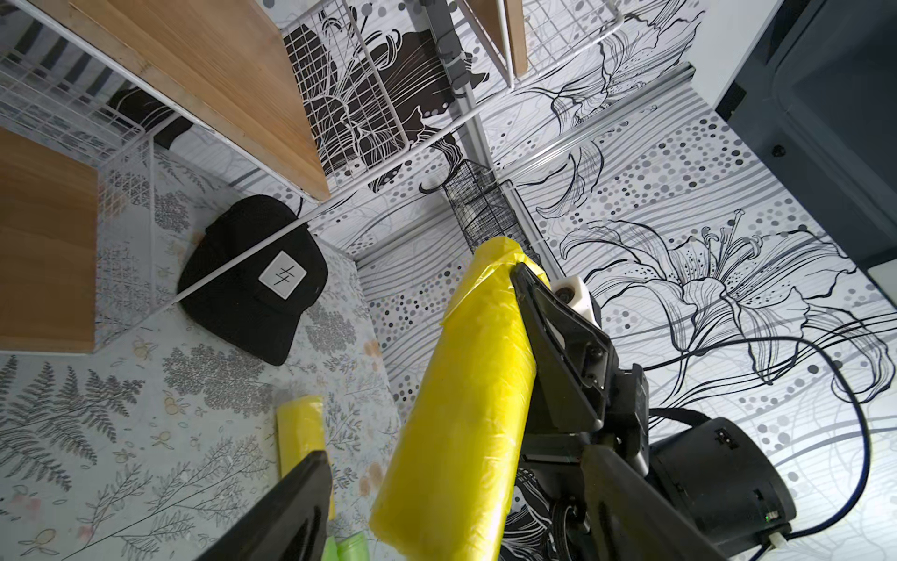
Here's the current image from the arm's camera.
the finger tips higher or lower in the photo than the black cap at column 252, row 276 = Lower.
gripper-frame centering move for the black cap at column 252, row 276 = Left by 0.268 meters; down by 0.095 meters.
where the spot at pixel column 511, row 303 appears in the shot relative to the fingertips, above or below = Above.
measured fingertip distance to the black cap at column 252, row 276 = 0.425 meters.
